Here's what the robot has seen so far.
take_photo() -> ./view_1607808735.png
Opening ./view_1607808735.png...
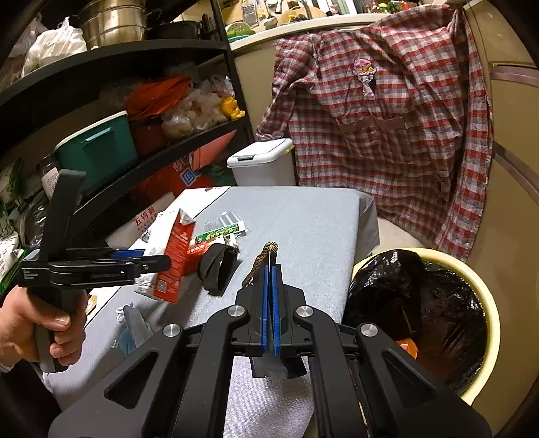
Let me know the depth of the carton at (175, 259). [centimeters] 22.8 centimetres.
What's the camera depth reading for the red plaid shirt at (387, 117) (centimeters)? 51.2 centimetres.
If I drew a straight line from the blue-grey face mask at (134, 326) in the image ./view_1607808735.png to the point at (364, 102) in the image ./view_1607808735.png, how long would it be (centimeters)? 83.3 centimetres.
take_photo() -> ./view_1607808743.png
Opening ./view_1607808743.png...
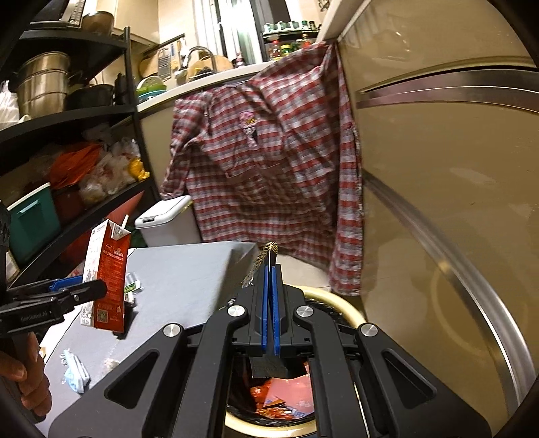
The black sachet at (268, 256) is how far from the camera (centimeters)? 13.1 centimetres.
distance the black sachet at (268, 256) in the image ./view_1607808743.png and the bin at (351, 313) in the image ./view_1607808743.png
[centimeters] 24.4 centimetres.
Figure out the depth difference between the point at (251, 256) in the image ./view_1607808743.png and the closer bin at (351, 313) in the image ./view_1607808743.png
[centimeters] 27.3 centimetres.
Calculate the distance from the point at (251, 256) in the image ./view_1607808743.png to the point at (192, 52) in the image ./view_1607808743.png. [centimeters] 146.6 centimetres.
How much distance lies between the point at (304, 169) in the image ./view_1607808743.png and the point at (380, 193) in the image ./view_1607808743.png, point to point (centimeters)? 22.8 centimetres.
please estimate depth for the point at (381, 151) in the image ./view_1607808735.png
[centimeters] 63.2 centimetres.
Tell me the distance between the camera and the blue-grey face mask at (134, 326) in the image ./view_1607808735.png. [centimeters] 20.4 centimetres.
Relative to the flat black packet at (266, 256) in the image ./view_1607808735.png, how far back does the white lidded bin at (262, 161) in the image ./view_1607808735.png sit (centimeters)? 52.3 centimetres.
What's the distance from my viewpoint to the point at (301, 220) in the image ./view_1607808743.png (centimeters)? 78.9 centimetres.
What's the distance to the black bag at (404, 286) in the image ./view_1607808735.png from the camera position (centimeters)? 24.0 centimetres.
